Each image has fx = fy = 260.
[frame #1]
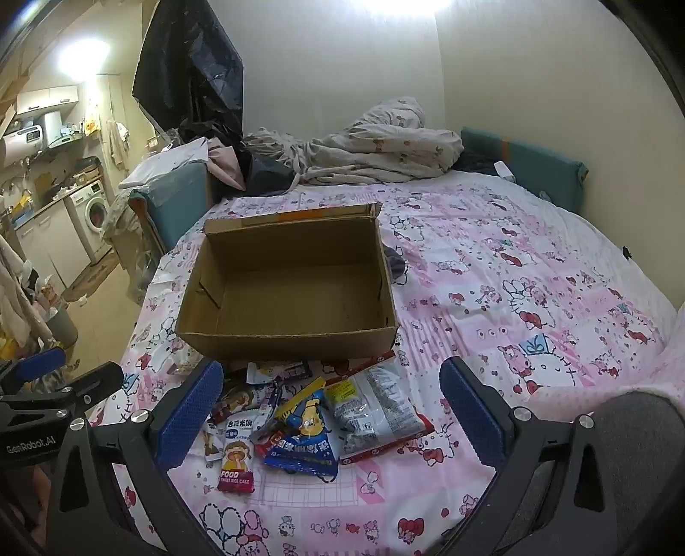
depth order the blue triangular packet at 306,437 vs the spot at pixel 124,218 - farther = the spot at pixel 124,218
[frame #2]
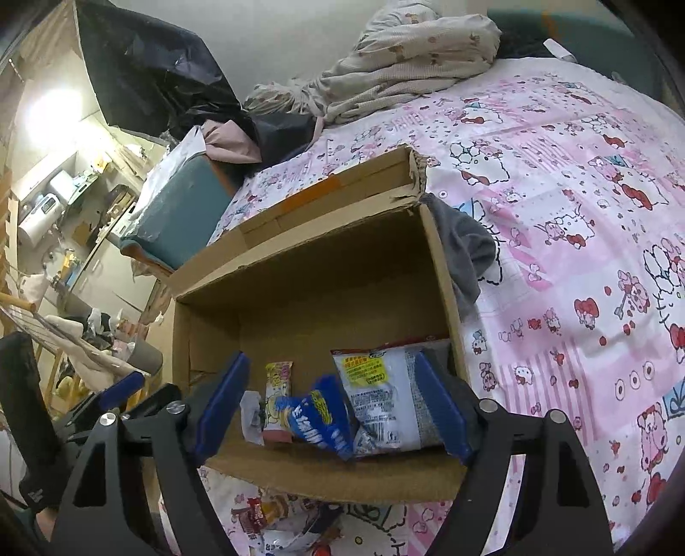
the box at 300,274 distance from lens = 240 mm
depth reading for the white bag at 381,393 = 195 mm
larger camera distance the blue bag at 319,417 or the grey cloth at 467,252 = the grey cloth
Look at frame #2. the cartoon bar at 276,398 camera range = 260 mm
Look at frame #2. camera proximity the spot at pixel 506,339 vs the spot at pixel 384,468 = the spot at pixel 384,468
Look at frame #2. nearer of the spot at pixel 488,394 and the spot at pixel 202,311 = the spot at pixel 488,394
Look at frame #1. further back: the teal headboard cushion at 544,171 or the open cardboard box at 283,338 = the teal headboard cushion
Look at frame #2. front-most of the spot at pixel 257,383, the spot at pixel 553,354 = the spot at pixel 553,354
